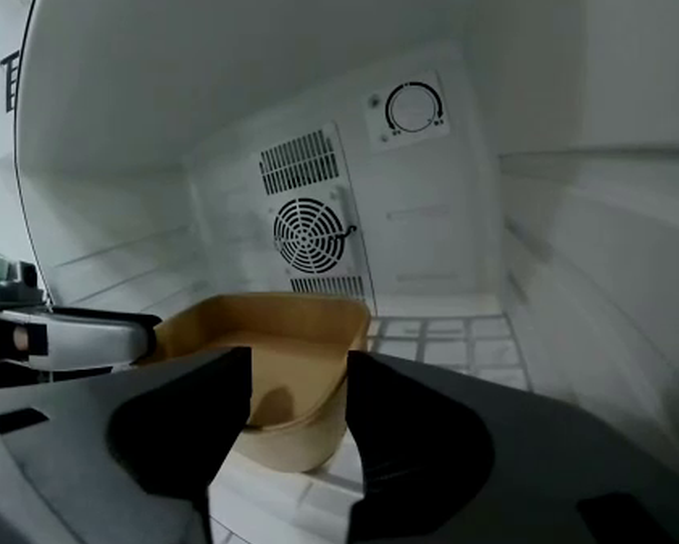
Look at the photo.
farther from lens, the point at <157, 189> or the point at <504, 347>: the point at <157, 189>
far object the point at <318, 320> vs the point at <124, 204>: the point at <124, 204>
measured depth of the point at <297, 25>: 0.096 m
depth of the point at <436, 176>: 0.188 m
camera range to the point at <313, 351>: 0.164 m
